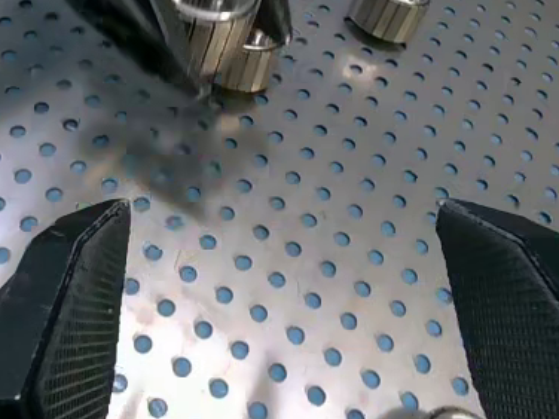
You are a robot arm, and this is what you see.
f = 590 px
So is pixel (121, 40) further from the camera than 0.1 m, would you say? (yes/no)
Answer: yes
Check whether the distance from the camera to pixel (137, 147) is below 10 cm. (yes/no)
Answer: no
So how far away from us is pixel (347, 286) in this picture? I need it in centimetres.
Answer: 23.1 cm from the camera.
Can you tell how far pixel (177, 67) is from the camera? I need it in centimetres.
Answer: The camera is 15.8 cm from pixel (177, 67).
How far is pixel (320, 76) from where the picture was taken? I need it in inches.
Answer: Looks like 11.2 in.
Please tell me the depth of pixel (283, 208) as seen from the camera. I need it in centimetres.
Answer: The camera is 24.1 cm from pixel (283, 208).
